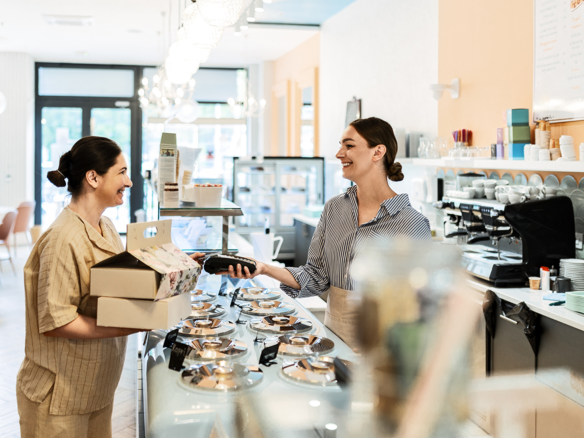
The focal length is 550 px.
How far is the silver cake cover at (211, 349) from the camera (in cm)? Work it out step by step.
Endpoints: (189, 348), (247, 348)
True span: about 17.2 cm
Span in pixels = 247 - 189 = 58 px
Depth = focal length * true span / span in pixels = 550 * 17.2 / 58 = 163.1 cm
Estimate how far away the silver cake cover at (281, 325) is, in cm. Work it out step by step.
Endpoints: (249, 324), (312, 324)
True span: about 21.1 cm
Span in pixels = 312 - 249 = 63 px
Depth = focal length * true span / span in pixels = 550 * 21.1 / 63 = 184.2 cm
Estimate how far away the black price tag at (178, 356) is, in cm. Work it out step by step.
Endpoints: (181, 343), (174, 370)
True span: about 7.8 cm
Span in pixels = sqrt((181 - 174)^2 + (370 - 343)^2) = 28 px
Depth = focal length * true span / span in pixels = 550 * 7.8 / 28 = 153.2 cm
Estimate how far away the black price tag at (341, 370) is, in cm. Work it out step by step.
Endpoints: (337, 357), (342, 386)
True span: about 7.0 cm
Span in pixels = sqrt((342 - 337)^2 + (386 - 357)^2) = 29 px
Depth = focal length * true span / span in pixels = 550 * 7.0 / 29 = 132.8 cm
